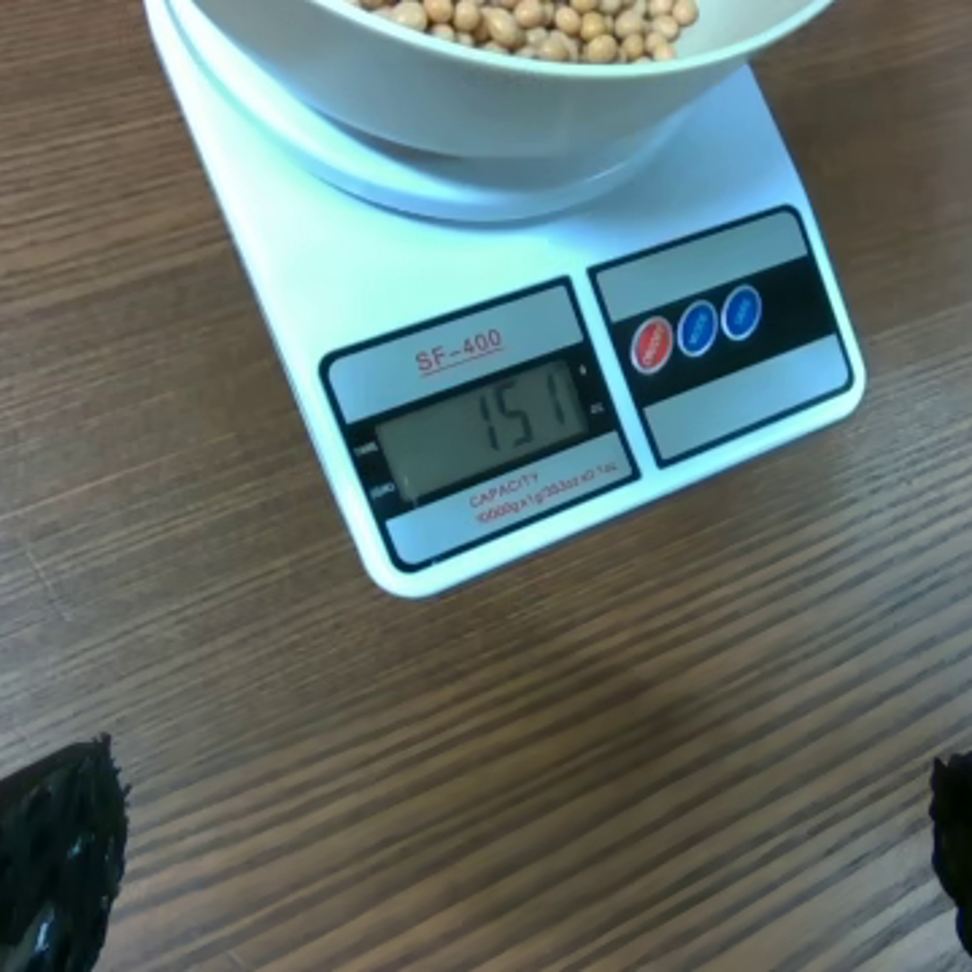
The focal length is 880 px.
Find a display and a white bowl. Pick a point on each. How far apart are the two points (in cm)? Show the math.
Display: pixel (514, 417), depth ≈ 21.9 cm
White bowl: pixel (449, 98), depth ≈ 15.2 cm
Offset across the image ≈ 5.1 cm
Depth offset = 21.9 - 15.2 = 6.7 cm
Distance = √(offset across the image² + depth offset²) = √(5.1² + 6.7²) = 8.4 cm
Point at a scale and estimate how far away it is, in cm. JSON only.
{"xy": [562, 333], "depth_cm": 22.4}
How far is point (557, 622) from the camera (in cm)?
23.2
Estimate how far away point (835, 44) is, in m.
0.286
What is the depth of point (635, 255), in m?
0.231
